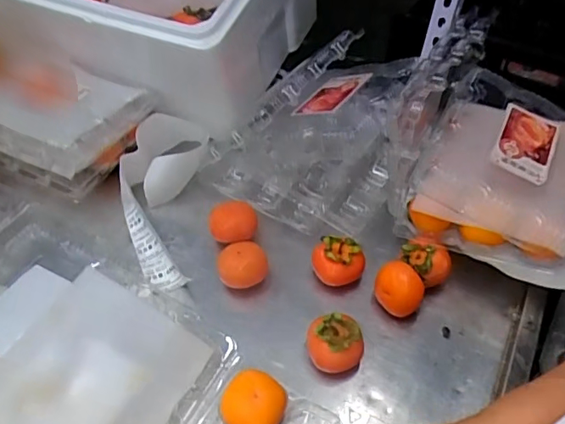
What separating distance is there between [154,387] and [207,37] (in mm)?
365

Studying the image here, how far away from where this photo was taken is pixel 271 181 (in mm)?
604

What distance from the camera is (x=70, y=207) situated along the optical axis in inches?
24.75

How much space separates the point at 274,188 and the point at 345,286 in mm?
148

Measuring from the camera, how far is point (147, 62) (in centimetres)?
62.3

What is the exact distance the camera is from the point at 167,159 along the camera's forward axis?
0.609m

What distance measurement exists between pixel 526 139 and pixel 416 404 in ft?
0.939

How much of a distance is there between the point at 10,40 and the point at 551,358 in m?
0.761

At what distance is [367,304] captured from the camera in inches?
21.40

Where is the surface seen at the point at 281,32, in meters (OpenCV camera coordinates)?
(-0.002, -0.255, 0.719)

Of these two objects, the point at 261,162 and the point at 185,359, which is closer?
the point at 185,359

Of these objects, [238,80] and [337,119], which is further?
[238,80]

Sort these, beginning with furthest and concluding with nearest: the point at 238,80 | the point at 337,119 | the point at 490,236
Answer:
the point at 238,80
the point at 337,119
the point at 490,236

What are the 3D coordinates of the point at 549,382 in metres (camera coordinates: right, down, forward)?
(0.160, 0.103, 0.304)

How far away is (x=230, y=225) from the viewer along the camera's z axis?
1.871ft

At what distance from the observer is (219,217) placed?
578 millimetres

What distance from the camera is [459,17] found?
554 mm

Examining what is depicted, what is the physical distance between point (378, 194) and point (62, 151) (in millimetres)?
366

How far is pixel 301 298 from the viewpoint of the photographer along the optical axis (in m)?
0.549

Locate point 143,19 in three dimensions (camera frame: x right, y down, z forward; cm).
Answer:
(-15.9, -22.1, 57.8)

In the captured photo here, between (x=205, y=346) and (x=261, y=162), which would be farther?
(x=261, y=162)

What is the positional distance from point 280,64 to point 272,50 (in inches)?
1.43

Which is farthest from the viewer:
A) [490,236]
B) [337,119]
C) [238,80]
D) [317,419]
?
[238,80]
